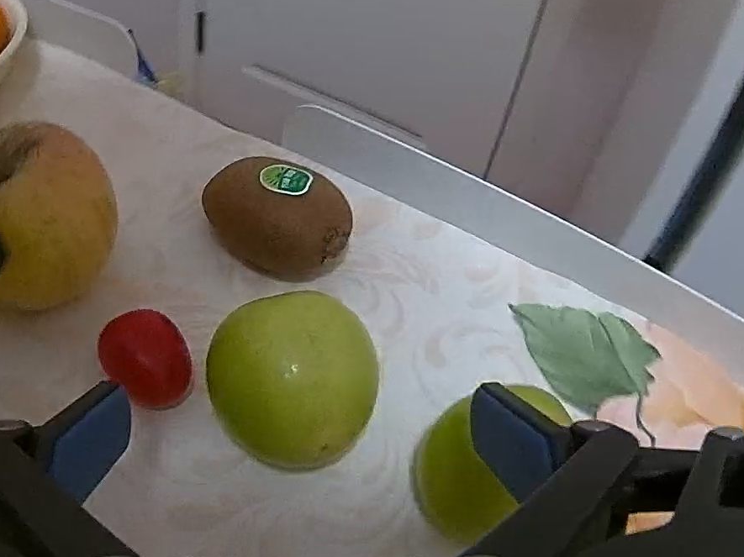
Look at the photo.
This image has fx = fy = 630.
Prompt: Does the green apple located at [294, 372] need to move down or up in the image so that it reaches the green sticker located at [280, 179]?
Response: Up

Prompt: Is the green apple slimmer than 5 inches? True or false?
Response: True

